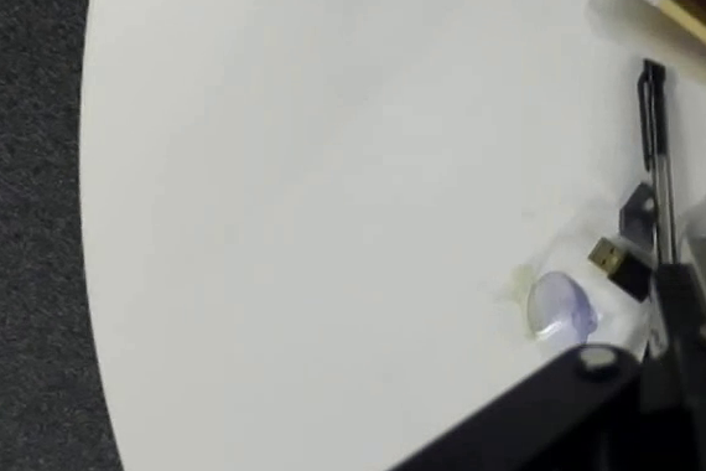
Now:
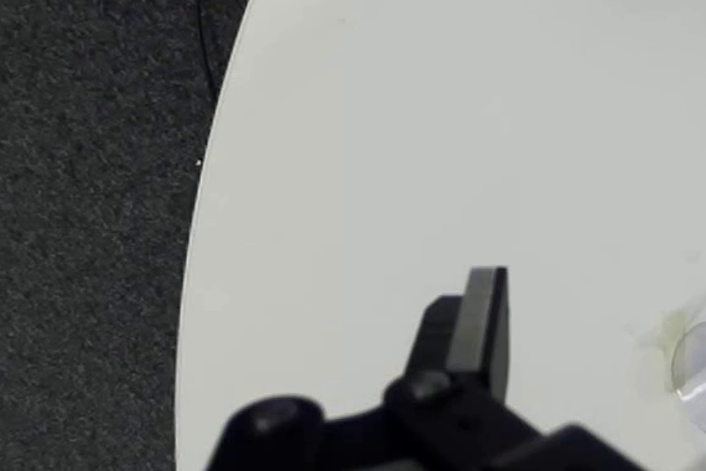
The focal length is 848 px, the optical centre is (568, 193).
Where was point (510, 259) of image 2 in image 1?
[364, 234]
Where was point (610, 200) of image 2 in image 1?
[443, 171]
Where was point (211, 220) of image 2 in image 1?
[96, 226]
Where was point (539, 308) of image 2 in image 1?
[398, 274]
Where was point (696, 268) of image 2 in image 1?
[533, 224]
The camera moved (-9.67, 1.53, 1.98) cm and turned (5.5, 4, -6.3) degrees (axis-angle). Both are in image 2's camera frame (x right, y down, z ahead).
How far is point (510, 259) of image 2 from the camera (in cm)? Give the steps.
Same point in image 1: (364, 234)
Lens distortion: small
With the camera's turn undone = (364, 234) rotated by (-5.5, -4, 6.3) degrees = (290, 291)
Parallax in x = 290 − 510 = -220 px
Pixels from centre = 290 − 568 = -278 px
Depth = (focal length × move right − pixels from centre × move ahead) / parallax = (848 × (-9.67) − (-278) × 1.98) / (-220) = (-8200.16 − (-550.44)) / (-220) = -7649.72 / (-220) = 34.8 cm
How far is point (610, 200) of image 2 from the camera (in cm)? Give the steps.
Same point in image 1: (443, 171)
Lens distortion: small
With the camera's turn undone = (443, 171) rotated by (-5.5, -4, 6.3) degrees = (380, 236)
Parallax in x = 380 − 610 = -230 px
Pixels from centre = 380 − 568 = -188 px
Depth = (focal length × move right − pixels from centre × move ahead) / parallax = (848 × (-9.67) − (-188) × 1.98) / (-230) = (-8200.16 − (-372.24)) / (-230) = -7827.92 / (-230) = 34.0 cm
